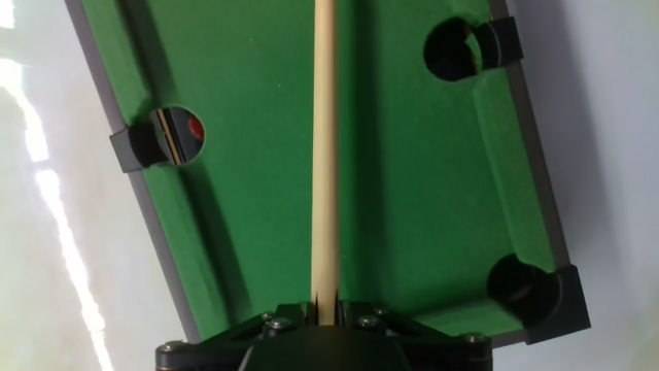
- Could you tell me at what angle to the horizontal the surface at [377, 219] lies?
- 2 degrees
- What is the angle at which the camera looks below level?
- 81 degrees
